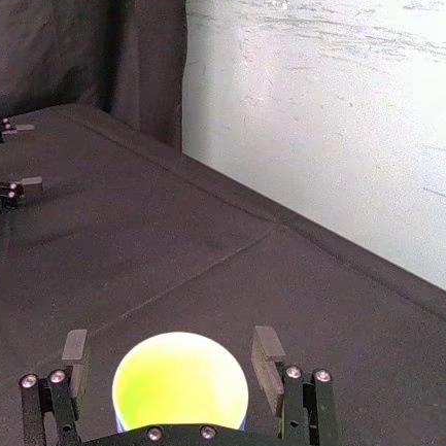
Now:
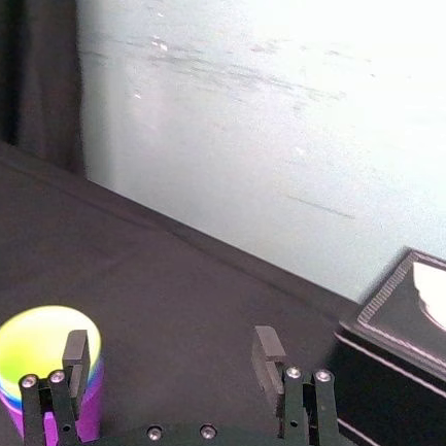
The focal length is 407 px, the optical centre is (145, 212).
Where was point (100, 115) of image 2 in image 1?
[200, 84]
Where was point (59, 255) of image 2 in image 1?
[164, 243]
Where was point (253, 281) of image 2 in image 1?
[403, 299]
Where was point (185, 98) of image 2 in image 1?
[306, 67]
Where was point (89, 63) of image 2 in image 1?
[192, 26]
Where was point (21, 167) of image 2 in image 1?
[119, 138]
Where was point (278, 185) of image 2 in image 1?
[416, 176]
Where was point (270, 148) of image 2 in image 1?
[412, 130]
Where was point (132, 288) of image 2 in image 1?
[250, 292]
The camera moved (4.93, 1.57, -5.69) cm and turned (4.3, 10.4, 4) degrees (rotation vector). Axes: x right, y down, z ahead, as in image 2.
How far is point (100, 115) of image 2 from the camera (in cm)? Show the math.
In image 1: (200, 84)
Lens distortion: small
With the camera's turn undone = (200, 84) rotated by (-4.3, -10.4, -4) degrees = (118, 117)
Shift in x = 118 - 100 = 18 px
Pixels from centre = 118 - 145 = -27 px
Depth = (focal length × move right - pixels from centre × move ahead) / shift = (407 × 4.93 - (-27) × (-5.69)) / 18 = (2006.51 - 153.63) / 18 = 1852.88 / 18 = 102.9 cm
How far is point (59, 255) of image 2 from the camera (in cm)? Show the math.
In image 1: (164, 243)
Lens distortion: small
With the camera's turn undone = (164, 243) rotated by (-4.3, -10.4, -4) degrees = (93, 276)
Shift in x = 93 - 59 = 34 px
Pixels from centre = 93 - 145 = -52 px
Depth = (focal length × move right - pixels from centre × move ahead) / shift = (407 × 4.93 - (-52) × (-5.69)) / 34 = (2006.51 - 295.88) / 34 = 1710.63 / 34 = 50.3 cm
